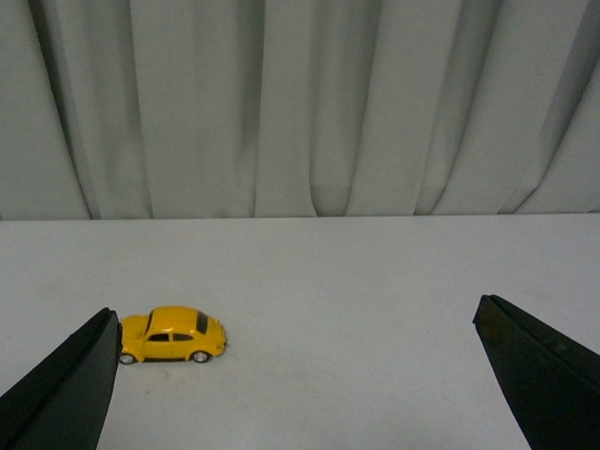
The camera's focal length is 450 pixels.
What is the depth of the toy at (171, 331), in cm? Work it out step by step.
Physical size ≈ 4.4 cm
Edges: (171, 306), (173, 359)
Size in pixels = √((173 - 171)² + (359 - 306)²) = 53 px
Distance = focal length × physical size / size in pixels = 450 × 4.4 / 53 = 37.4 cm
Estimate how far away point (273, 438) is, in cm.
34.7
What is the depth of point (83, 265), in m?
0.546
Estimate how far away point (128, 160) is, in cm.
53.0
